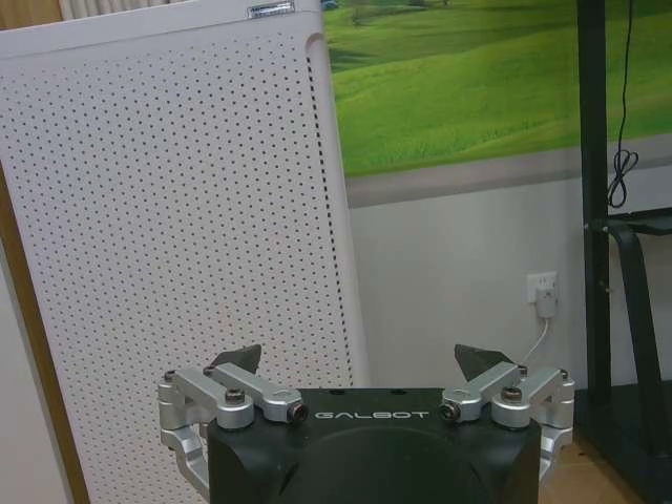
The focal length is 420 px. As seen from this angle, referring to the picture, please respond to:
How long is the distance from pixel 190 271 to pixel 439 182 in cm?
74.1

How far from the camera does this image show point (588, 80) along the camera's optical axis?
0.955 m

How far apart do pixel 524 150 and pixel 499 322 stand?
494 mm

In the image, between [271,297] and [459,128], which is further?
[459,128]

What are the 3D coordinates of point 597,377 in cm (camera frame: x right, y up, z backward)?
(68.8, -31.4, -108.6)

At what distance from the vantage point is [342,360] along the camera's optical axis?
2.306 ft

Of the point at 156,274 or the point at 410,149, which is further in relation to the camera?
the point at 410,149

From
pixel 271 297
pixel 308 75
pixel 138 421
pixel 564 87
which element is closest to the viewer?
pixel 308 75

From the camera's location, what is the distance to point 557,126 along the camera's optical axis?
1.108m

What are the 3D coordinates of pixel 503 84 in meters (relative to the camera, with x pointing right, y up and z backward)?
(0.441, 0.464, -1.095)

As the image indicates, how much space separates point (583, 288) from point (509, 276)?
214 millimetres

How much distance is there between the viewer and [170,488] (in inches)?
30.14

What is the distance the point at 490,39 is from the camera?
1077mm

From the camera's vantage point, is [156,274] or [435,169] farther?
[435,169]

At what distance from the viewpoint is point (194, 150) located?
0.649 metres

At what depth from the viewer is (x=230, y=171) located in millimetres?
653

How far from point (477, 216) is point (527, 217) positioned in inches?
5.52

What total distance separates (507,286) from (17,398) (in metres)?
1.188

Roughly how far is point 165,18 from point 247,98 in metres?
0.167

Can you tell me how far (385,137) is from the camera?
113.6 cm

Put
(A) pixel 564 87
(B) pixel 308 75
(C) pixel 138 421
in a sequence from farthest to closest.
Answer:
1. (A) pixel 564 87
2. (C) pixel 138 421
3. (B) pixel 308 75

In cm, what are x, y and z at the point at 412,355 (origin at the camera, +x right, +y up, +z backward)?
(22.4, -29.3, -125.0)

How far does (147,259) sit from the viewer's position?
2.249 feet
